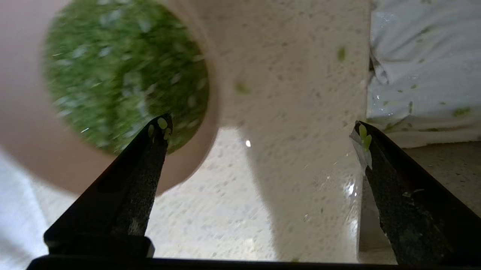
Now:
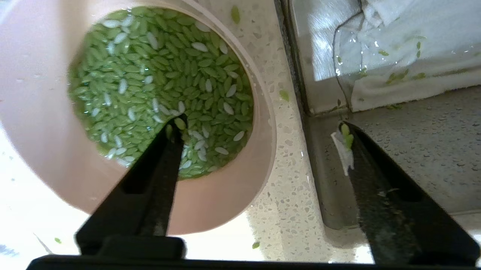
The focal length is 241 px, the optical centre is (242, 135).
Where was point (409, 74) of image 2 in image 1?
[400, 125]
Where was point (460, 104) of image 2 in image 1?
[441, 156]
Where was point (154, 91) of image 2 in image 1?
moved
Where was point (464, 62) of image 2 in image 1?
[442, 123]
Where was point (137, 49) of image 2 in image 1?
moved
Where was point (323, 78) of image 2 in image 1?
hidden
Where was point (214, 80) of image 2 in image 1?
moved
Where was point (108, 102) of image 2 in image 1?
moved
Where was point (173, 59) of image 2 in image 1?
moved
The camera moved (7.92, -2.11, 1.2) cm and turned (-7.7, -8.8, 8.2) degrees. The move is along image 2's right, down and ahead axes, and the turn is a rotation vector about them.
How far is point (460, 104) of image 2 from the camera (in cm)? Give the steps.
In image 1: (441, 156)
Lens distortion: small
With the camera's turn undone = (441, 156) rotated by (7.7, 8.8, -8.2) degrees = (513, 88)
Disparity in x = 513 - 460 = 53 px
Pixels from centre = 513 - 242 = 271 px
Depth = (focal length · move right - pixels from centre · move ahead) / disparity = (241 · 7.92 - 271 · 1.2) / 53 = (1908.72 - 325.2) / 53 = 1583.52 / 53 = 29.9 cm
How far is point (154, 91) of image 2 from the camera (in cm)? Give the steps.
In image 1: it moved, so can't triangulate
Estimated depth ≈ 14.6 cm
